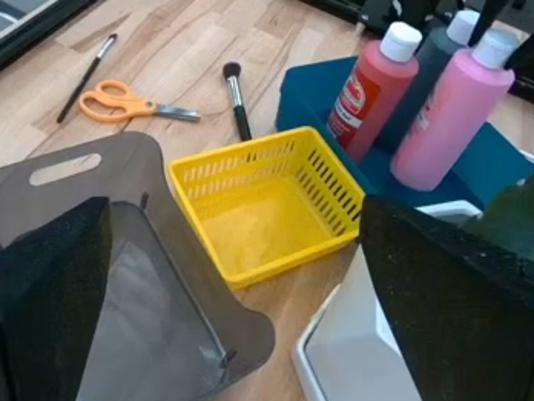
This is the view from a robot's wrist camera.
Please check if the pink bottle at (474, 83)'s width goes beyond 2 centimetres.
Yes.

